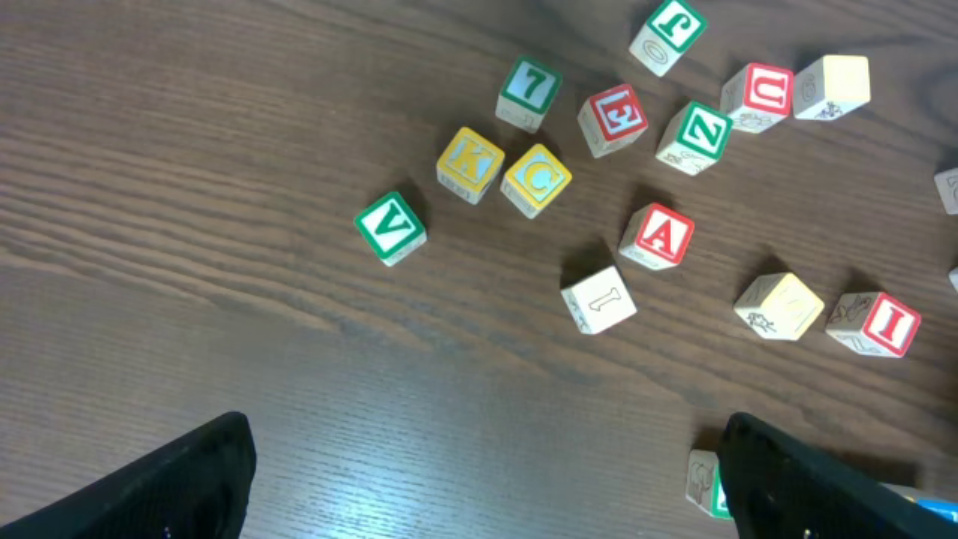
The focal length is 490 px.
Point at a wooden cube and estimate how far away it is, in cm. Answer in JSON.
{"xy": [780, 307], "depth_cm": 28.5}
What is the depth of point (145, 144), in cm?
30.0
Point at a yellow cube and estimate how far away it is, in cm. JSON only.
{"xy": [536, 178], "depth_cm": 28.3}
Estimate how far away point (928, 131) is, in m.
0.34
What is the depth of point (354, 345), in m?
0.29
